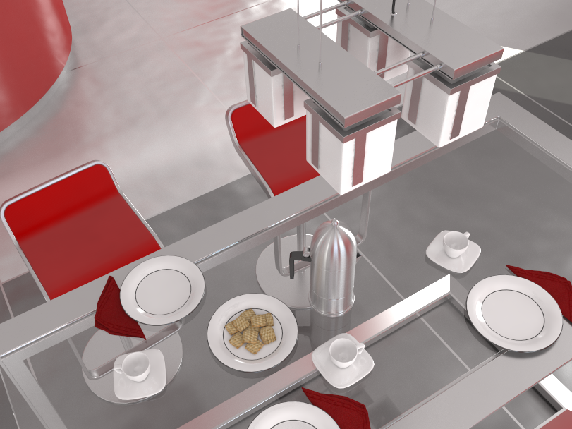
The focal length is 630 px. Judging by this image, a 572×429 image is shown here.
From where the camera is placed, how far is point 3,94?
338 cm

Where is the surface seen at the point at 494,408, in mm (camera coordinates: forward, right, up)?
(1351, 440, -411)

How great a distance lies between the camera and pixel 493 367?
4.65ft

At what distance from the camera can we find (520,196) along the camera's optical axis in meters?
1.77

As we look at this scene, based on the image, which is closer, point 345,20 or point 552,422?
point 345,20

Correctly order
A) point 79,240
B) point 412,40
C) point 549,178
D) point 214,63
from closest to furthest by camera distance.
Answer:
point 412,40 < point 549,178 < point 79,240 < point 214,63

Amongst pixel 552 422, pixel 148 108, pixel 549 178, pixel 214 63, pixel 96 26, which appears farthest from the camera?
pixel 96 26

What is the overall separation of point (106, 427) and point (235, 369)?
0.99 feet

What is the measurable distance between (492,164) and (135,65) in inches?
111

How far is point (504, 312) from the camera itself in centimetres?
151

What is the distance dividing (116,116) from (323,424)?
2.79 m

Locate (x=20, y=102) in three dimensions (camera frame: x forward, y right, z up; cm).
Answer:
(351, -152, 64)

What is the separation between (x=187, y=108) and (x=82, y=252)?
1.86m

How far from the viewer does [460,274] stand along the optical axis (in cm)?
159

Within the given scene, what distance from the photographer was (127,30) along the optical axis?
4.33 meters

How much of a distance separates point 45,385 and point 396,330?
818 millimetres

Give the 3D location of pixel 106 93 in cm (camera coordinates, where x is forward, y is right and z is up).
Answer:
(384, -112, 75)

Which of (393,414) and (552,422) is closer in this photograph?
(393,414)

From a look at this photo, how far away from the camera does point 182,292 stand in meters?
1.57

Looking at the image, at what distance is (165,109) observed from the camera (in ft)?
12.2

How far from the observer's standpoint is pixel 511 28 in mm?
4180

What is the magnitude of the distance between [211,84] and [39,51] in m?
1.03

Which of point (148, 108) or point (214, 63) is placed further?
point (214, 63)
